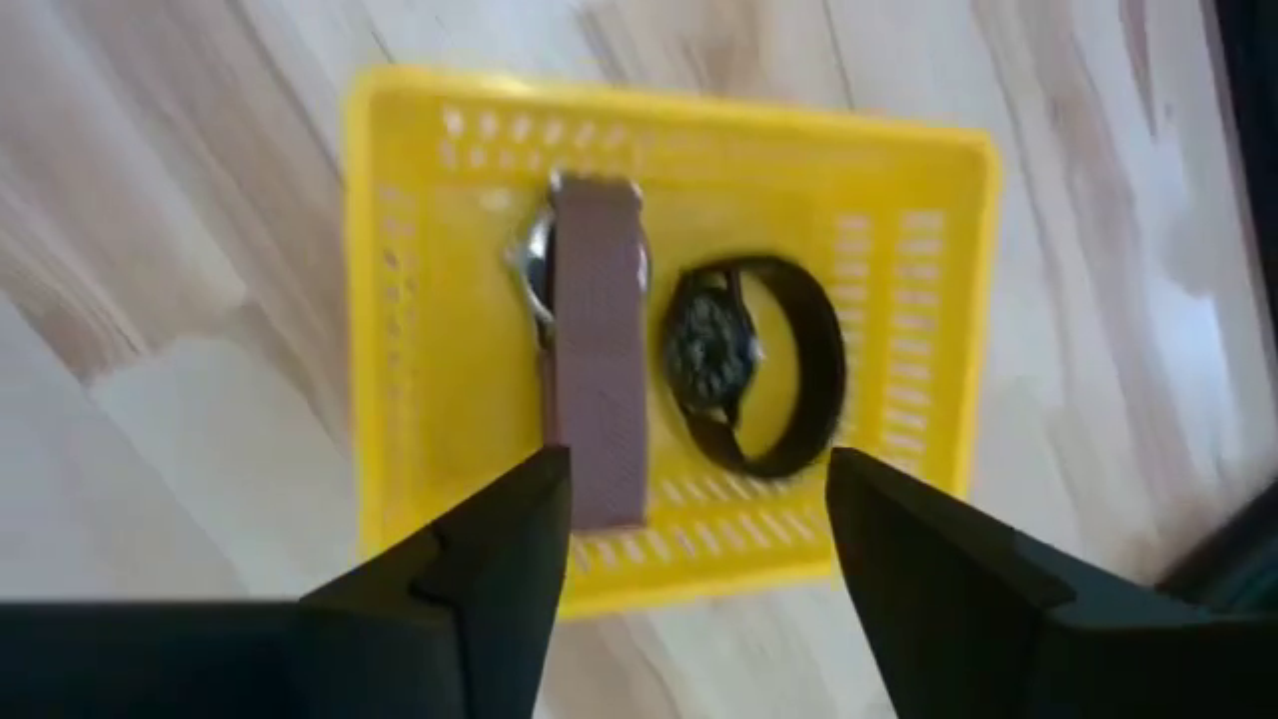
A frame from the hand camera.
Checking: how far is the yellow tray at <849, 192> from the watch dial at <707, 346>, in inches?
2.5
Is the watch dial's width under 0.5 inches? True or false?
false
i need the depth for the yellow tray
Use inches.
7.6
